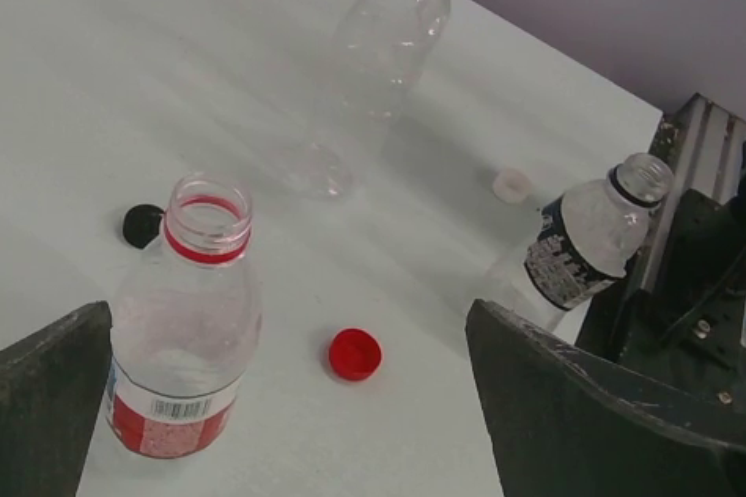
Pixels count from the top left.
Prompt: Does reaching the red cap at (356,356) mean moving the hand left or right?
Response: right

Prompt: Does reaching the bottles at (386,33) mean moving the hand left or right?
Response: right

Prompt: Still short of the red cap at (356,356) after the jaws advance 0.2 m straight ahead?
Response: no

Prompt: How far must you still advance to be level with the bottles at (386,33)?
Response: around 24.7 cm

